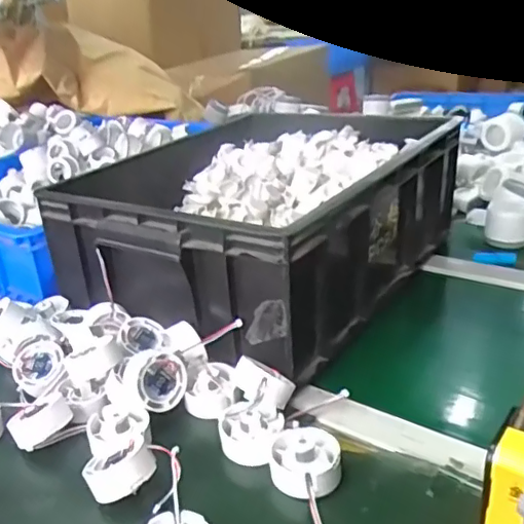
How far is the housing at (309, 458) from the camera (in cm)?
46.9
